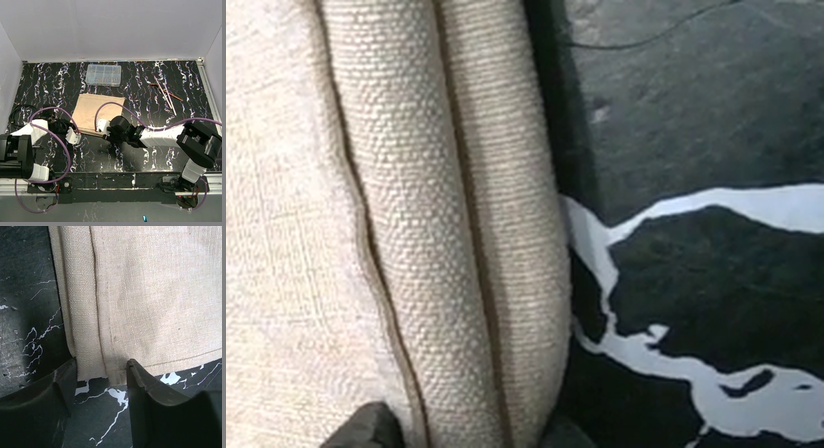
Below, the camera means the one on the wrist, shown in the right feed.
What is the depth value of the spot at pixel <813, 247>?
12.1 centimeters

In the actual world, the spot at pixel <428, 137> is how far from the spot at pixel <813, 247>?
5.0 centimeters

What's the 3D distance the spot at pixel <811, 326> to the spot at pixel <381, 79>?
6.3 centimeters

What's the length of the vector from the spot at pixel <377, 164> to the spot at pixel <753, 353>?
5.6 centimeters

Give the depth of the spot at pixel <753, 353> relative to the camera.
12.9 centimeters

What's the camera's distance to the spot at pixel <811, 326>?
12.4 centimeters

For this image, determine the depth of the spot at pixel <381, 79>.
12.5 centimeters

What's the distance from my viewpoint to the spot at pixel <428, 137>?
12.7 centimeters

